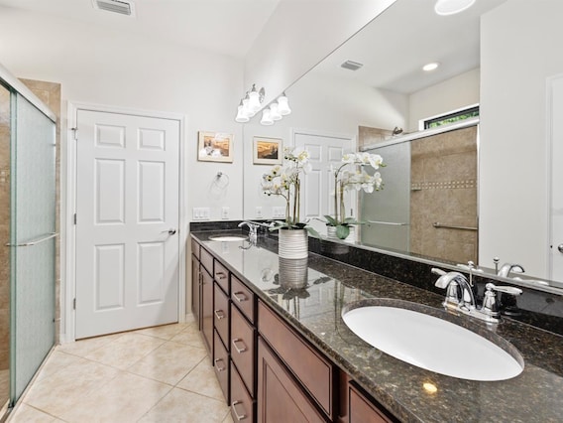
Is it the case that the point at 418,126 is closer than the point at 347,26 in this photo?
Yes

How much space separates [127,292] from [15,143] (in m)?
1.49

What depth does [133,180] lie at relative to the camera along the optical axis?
2.53 meters

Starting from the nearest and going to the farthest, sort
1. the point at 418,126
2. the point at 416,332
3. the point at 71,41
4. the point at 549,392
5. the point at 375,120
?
the point at 549,392 < the point at 416,332 < the point at 418,126 < the point at 375,120 < the point at 71,41

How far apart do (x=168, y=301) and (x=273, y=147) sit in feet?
5.76

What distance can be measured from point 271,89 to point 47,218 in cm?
205

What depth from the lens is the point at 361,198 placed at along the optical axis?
1478mm

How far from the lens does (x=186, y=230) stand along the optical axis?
276 centimetres

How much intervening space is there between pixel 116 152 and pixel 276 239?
161cm

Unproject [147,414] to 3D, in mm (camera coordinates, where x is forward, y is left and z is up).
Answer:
(1579, 761, -1146)

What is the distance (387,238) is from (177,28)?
2.50 m

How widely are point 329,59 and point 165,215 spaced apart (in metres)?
1.94

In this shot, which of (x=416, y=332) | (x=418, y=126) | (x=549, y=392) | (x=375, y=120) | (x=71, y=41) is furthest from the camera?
(x=71, y=41)

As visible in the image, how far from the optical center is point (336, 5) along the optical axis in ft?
5.38

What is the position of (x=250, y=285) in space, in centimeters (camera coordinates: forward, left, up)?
(119, 13, -31)

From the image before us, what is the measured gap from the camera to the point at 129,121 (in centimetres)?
251

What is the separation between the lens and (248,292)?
1.24 m

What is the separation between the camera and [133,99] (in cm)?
254

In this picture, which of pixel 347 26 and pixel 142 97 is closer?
pixel 347 26

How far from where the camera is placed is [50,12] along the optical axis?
88.0 inches

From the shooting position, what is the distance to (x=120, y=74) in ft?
8.20

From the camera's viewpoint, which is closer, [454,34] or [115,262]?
[454,34]

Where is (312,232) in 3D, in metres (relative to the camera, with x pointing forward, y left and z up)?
(1.81, -0.19, -0.14)
